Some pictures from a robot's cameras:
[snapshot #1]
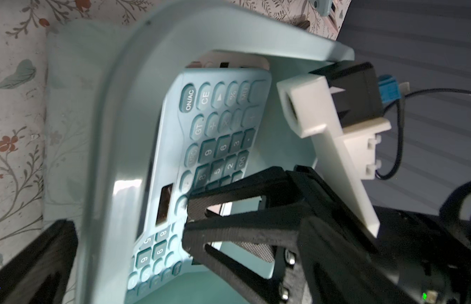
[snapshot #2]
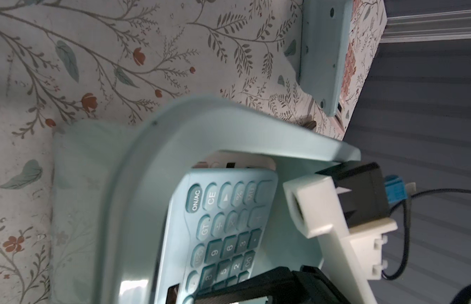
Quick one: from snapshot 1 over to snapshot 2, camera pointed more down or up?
Up
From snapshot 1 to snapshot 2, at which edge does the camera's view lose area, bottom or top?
Bottom
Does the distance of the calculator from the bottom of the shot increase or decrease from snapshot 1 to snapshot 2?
Decrease
